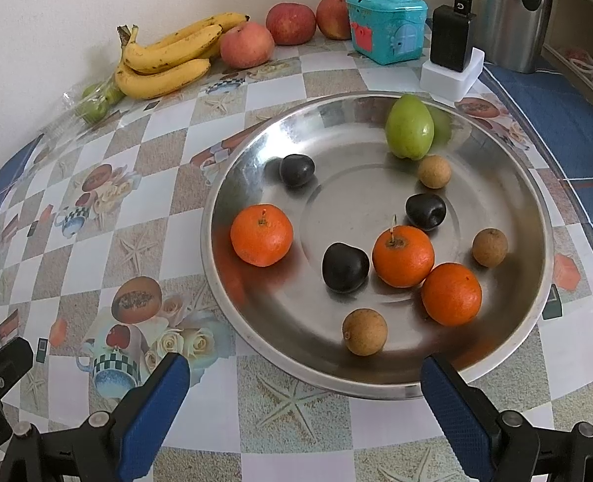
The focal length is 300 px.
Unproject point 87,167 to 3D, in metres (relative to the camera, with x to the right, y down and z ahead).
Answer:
(-0.279, -0.106, 0.330)

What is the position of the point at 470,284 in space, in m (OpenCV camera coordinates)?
(0.093, 0.021, 0.142)

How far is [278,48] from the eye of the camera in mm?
386

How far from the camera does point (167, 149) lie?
298 millimetres

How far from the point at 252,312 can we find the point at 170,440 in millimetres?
106

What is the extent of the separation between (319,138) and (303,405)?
20.3 centimetres

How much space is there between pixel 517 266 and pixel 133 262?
0.29 meters

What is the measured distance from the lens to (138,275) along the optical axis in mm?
224

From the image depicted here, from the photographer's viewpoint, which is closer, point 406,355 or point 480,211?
point 406,355

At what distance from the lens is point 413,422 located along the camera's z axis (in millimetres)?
137

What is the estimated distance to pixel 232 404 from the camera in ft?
0.53

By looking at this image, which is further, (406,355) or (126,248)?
(126,248)

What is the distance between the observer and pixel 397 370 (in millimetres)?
143

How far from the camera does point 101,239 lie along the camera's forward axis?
256 millimetres

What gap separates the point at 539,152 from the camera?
21.4 cm

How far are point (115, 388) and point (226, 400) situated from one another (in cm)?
9.4

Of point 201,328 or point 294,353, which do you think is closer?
point 294,353
